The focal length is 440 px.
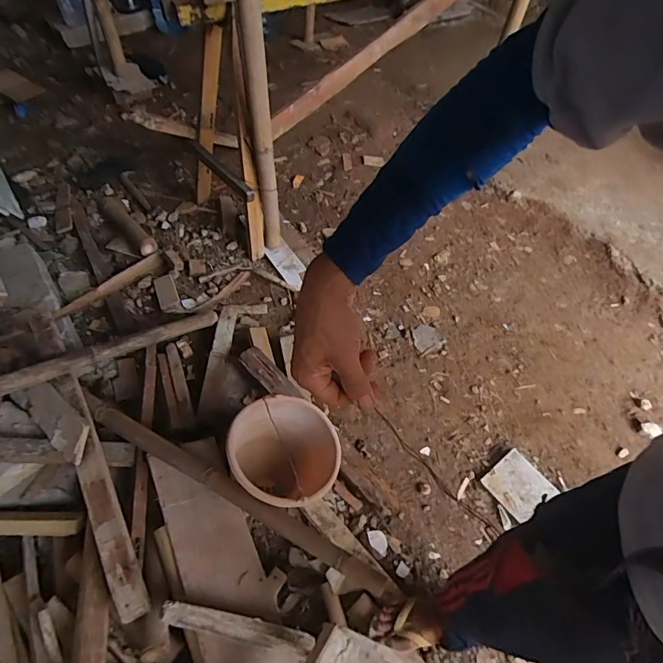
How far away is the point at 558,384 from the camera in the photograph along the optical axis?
1.42 meters

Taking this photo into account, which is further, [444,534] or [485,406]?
[485,406]

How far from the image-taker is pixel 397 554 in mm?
1118

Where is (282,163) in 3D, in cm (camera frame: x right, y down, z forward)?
(-22.8, -77.5, 202.5)

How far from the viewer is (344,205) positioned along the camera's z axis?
1846 millimetres

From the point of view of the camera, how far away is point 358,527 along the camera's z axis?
3.731 feet

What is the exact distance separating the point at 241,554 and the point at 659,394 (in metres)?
1.37

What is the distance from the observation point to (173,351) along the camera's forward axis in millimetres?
1398

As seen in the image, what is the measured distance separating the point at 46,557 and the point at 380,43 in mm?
1746

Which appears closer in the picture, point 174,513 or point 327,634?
point 327,634

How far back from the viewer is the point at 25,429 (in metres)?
1.12

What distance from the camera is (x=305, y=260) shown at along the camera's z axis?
5.562ft

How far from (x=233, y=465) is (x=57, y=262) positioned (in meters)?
1.24

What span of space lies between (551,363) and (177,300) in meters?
1.30

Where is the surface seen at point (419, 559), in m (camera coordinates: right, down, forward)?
(0.225, 0.581, 1.118)

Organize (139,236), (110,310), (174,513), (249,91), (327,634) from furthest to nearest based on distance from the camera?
(139,236), (110,310), (249,91), (174,513), (327,634)

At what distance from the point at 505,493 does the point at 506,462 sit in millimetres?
85

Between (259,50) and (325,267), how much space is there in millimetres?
1104

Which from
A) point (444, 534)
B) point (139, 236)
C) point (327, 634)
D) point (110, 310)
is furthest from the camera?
point (139, 236)

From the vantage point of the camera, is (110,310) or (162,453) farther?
(110,310)

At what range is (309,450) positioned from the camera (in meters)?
1.16

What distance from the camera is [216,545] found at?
1000mm

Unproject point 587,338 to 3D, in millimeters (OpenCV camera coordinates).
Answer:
(879, 24, 1504)
